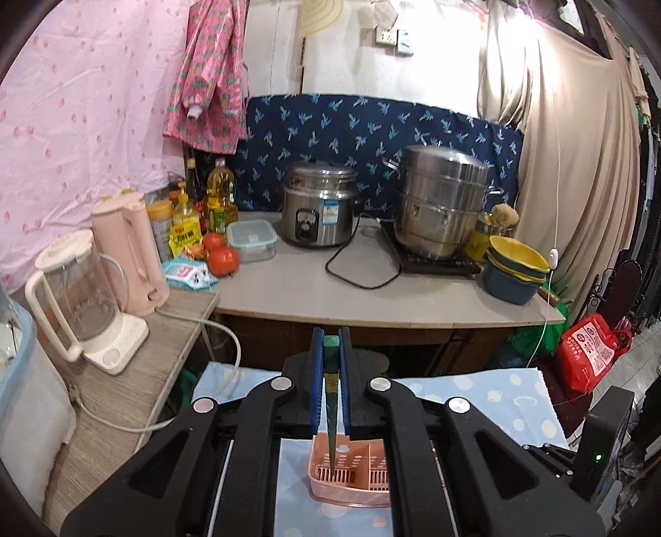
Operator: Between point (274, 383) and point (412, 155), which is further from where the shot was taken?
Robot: point (412, 155)
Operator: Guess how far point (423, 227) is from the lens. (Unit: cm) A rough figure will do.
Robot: around 69 cm
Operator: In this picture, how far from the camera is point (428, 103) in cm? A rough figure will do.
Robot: around 90 cm
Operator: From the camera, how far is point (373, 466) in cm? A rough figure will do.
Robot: around 26 cm
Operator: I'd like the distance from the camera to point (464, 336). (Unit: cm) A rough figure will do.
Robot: around 78 cm
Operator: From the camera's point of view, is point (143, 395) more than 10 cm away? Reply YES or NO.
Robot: YES
